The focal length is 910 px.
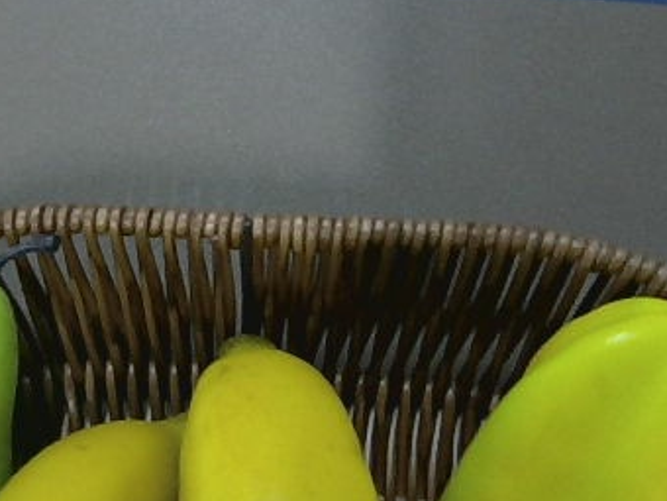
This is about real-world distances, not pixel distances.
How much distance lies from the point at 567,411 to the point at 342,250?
62 mm

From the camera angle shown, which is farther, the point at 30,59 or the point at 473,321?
the point at 30,59

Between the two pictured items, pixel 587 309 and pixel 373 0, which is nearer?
pixel 587 309

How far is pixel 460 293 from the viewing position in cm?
22.2

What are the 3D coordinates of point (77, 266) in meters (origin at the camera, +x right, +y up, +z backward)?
(-0.063, -0.004, -0.217)

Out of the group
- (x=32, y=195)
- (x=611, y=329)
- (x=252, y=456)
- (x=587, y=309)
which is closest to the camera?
(x=252, y=456)

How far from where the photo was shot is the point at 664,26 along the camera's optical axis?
0.26 meters

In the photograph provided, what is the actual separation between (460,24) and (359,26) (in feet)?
0.09

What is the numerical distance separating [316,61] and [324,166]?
0.100ft

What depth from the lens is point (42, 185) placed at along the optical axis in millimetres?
254

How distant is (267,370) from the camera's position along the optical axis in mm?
174

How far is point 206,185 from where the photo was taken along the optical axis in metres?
0.26

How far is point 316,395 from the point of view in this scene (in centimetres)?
17.1

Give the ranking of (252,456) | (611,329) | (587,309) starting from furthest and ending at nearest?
1. (587,309)
2. (611,329)
3. (252,456)

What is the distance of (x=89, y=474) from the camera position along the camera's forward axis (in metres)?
0.17

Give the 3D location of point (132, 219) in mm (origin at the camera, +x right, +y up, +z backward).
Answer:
(-47, 7, -209)

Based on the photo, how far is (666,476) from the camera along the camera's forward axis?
170 mm

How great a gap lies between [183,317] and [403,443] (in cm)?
6.6

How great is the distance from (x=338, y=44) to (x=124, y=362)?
4.27 inches

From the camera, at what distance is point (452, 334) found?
233 mm

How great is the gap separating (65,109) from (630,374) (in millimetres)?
168

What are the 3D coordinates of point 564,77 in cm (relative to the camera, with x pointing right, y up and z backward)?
(6.3, 4.8, -26.2)

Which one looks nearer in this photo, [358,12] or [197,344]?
[197,344]
